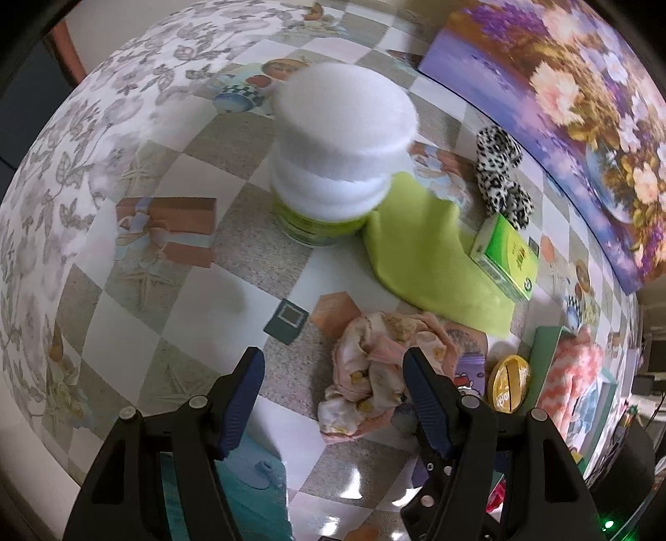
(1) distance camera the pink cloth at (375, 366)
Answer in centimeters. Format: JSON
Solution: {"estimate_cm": 13.2}
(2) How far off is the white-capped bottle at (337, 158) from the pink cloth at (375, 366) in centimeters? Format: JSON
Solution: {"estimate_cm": 10.5}
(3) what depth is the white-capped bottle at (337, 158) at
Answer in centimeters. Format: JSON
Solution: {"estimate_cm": 7.0}
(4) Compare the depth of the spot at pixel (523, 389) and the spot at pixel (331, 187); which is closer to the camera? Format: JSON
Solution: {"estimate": "spot at pixel (331, 187)"}
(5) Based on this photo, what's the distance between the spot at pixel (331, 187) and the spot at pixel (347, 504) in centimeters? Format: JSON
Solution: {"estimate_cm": 21.5}
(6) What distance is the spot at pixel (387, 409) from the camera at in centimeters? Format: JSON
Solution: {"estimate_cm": 13.0}
